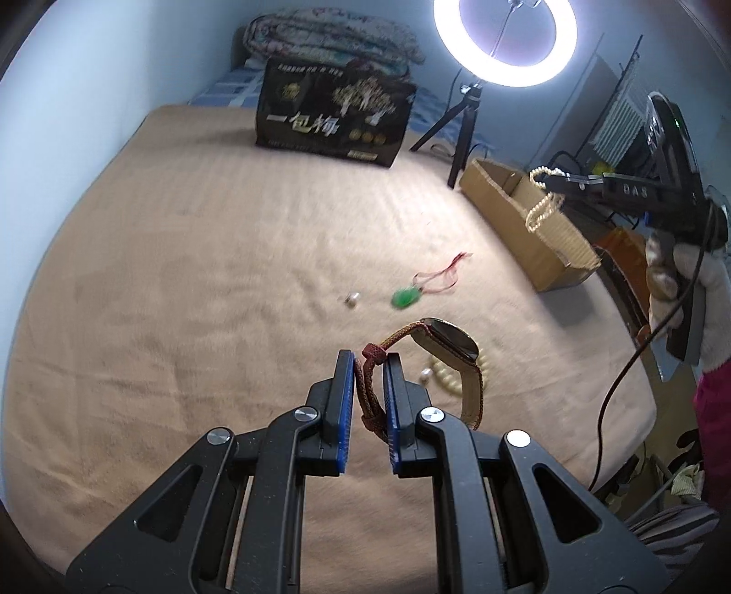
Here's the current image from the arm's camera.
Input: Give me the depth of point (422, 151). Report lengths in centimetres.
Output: approx. 54.6 centimetres
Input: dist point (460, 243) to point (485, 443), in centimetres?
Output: approx. 33.4 centimetres
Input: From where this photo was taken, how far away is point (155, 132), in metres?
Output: approx. 0.337 metres
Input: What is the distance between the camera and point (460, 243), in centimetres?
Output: approx. 36.4 centimetres
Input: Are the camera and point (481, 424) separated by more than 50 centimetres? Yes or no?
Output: no
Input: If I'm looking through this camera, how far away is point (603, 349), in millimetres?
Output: approx. 336 millimetres
